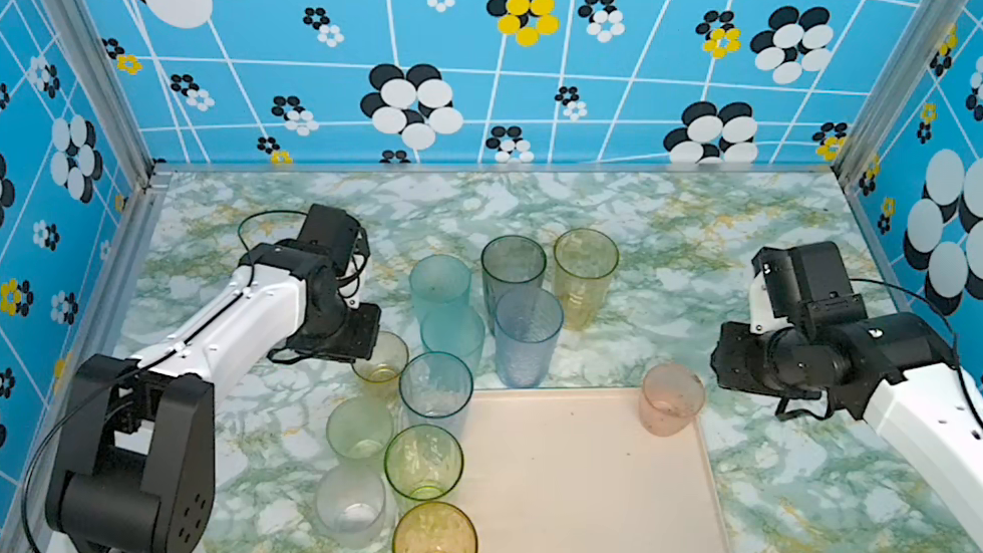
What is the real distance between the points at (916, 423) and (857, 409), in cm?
5.2
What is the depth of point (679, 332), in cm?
104.2
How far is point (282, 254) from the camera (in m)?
0.693
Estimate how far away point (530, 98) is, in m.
1.172
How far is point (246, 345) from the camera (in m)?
0.580
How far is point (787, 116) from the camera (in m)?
1.189
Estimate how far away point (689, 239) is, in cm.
113.6
